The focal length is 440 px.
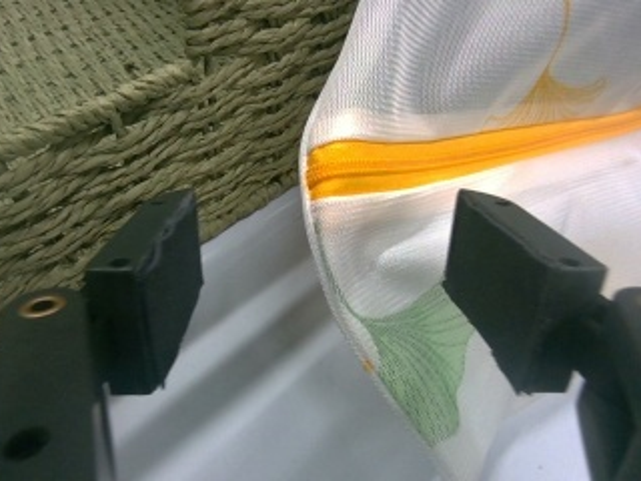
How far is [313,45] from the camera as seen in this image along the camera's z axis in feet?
0.48

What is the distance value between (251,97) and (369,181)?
0.174 ft

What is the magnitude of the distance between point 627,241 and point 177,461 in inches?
7.46

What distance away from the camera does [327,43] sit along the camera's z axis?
0.15m

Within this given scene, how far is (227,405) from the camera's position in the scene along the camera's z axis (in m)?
0.14

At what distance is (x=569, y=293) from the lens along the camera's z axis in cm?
7.3

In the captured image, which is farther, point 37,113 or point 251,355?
point 37,113

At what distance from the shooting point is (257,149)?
6.14 inches

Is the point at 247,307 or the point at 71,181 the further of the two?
the point at 247,307

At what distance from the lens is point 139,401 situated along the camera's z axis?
0.14 m

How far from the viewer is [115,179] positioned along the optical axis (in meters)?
0.12

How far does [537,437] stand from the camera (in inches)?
5.48

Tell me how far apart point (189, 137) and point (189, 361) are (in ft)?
0.24

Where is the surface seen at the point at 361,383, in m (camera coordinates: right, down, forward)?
(0.013, 0.047, 0.144)

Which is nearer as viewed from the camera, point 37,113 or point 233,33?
point 233,33

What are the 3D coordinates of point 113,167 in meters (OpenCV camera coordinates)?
(-0.058, -0.021, 0.119)

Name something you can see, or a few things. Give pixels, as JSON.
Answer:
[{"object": "orange zip", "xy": [477, 151]}]

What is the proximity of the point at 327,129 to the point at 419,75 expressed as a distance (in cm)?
3.7
